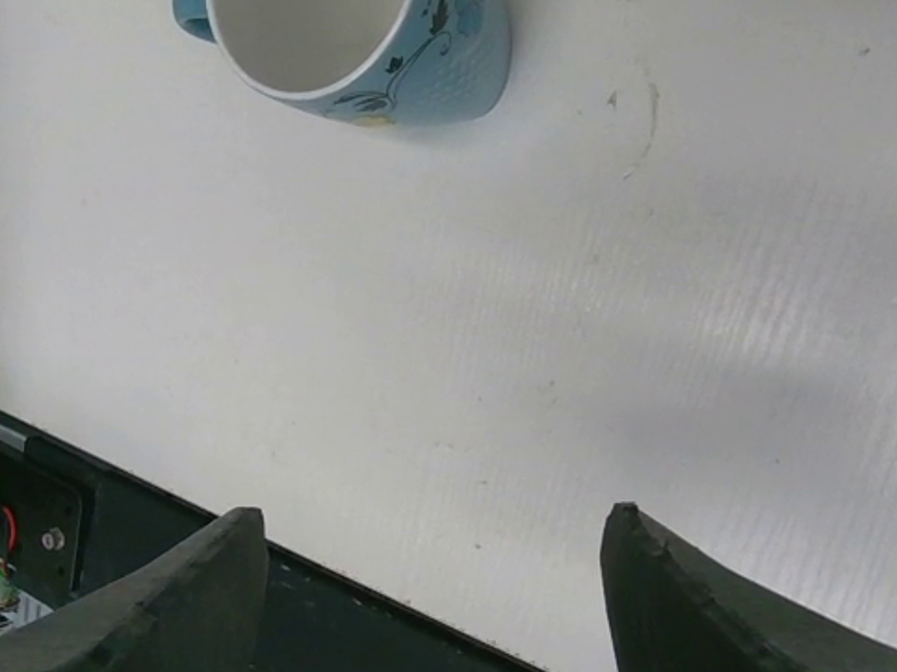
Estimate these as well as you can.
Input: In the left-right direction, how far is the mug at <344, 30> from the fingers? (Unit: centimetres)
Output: 3.7 centimetres to the left
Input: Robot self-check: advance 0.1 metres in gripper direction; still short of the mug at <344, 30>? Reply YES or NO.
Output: YES
